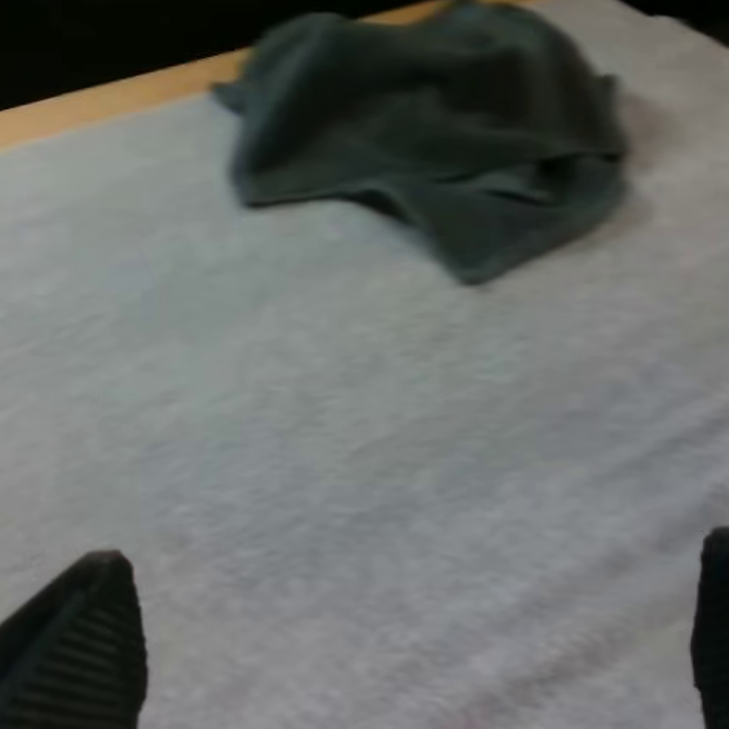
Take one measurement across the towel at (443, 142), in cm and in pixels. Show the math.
Physical span ≈ 27.9 cm
Edge pixels: (230, 170), (619, 120)
Apparent span = √((619 - 230)² + (170 - 120)²) = 392 px
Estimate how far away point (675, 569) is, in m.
0.426
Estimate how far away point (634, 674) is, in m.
0.390
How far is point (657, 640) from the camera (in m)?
0.401
